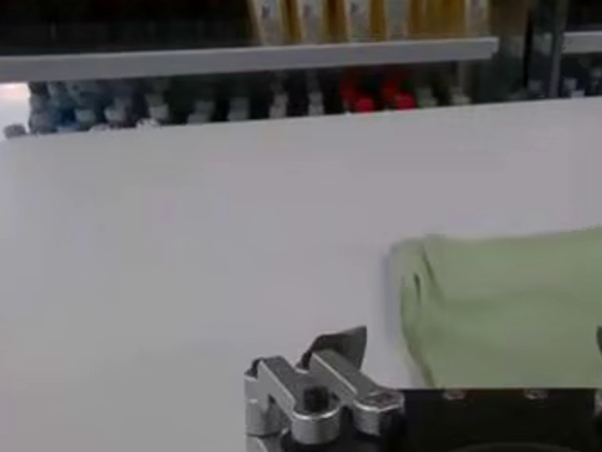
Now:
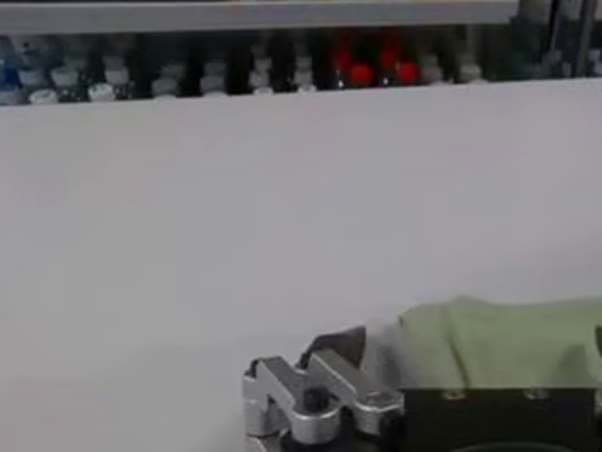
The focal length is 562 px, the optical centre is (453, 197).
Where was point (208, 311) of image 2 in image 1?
[268, 250]
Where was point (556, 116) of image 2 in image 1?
[510, 128]
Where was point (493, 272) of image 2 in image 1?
[454, 226]
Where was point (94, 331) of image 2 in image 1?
[198, 261]
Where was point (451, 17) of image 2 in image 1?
[441, 55]
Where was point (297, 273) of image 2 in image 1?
[324, 229]
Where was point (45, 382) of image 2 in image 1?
[174, 287]
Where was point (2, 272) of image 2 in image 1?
[134, 230]
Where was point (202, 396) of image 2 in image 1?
[269, 293]
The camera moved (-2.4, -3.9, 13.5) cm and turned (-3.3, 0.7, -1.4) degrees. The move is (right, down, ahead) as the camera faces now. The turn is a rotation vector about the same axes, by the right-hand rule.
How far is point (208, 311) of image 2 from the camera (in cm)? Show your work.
Same point in image 1: (268, 250)
Lens distortion: small
With the camera's turn undone = (268, 250) rotated by (3.3, -0.7, 1.4) degrees = (260, 213)
Shift in y = 213 − 311 = -98 px
Pixels from centre = 213 − 197 = 16 px
Depth = (focal length × move down − pixels from centre × move ahead) ÷ shift = (562 × (-3.9) − 16 × 13.5) ÷ (-98) = (-2191.8 − 216) ÷ (-98) = -2407.8 ÷ (-98) = 24.6 cm
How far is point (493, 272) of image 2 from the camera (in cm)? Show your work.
Same point in image 1: (454, 226)
Lens distortion: small
With the camera's turn undone = (454, 226) rotated by (3.3, -0.7, 1.4) degrees = (447, 194)
Shift in y = 194 − 272 = -78 px
Pixels from centre = 194 − 197 = -3 px
Depth = (focal length × move down − pixels from centre × move ahead) ÷ shift = (562 × (-3.9) − (-3) × 13.5) ÷ (-78) = (-2191.8 − (-40.5)) ÷ (-78) = -2151.3 ÷ (-78) = 27.6 cm
